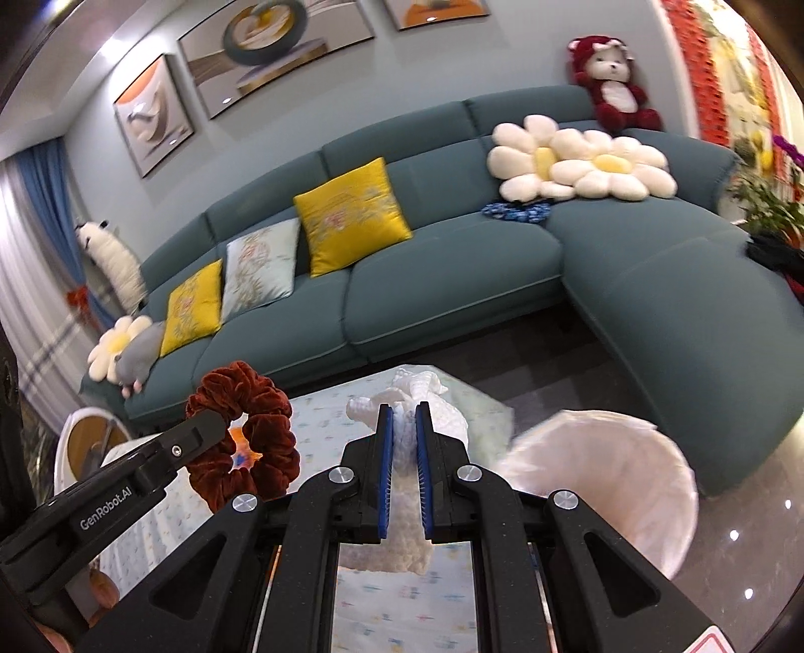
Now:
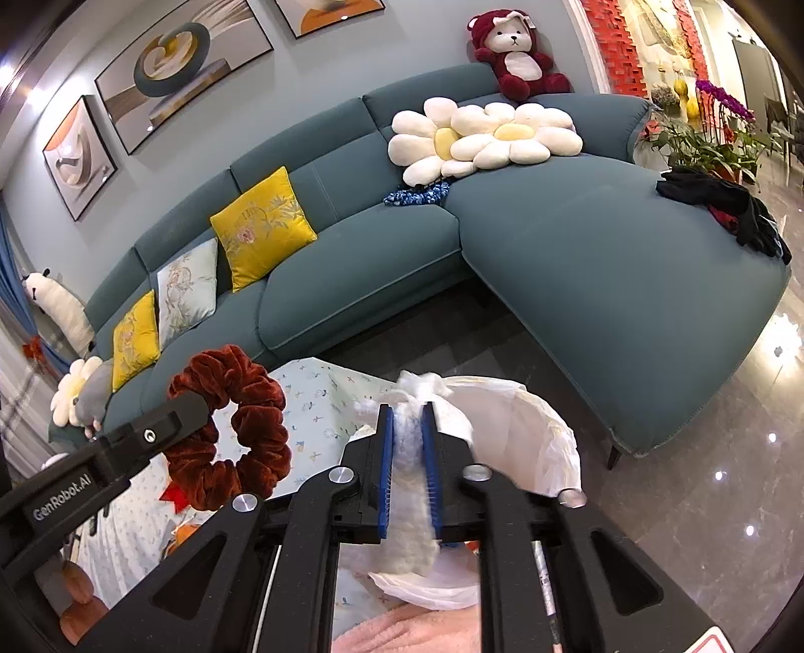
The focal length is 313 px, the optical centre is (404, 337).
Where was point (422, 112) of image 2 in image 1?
[523, 127]
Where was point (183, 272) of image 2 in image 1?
[260, 247]
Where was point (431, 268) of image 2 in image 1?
[531, 289]
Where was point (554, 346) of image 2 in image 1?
[654, 389]
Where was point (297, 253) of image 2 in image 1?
[388, 248]
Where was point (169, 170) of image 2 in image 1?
[253, 141]
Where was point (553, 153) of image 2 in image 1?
[650, 193]
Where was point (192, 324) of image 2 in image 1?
[263, 302]
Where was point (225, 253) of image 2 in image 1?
[307, 235]
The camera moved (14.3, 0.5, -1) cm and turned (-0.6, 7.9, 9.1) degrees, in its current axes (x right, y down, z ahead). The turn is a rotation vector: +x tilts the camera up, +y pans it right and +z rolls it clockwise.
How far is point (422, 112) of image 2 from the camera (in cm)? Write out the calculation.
Same point in image 1: (523, 127)
Lens distortion: too large to triangulate
Estimated depth ~ 115.7 cm
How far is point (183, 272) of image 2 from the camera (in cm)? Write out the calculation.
Same point in image 1: (260, 247)
Lens distortion: too large to triangulate
Estimated depth ~ 108.7 cm
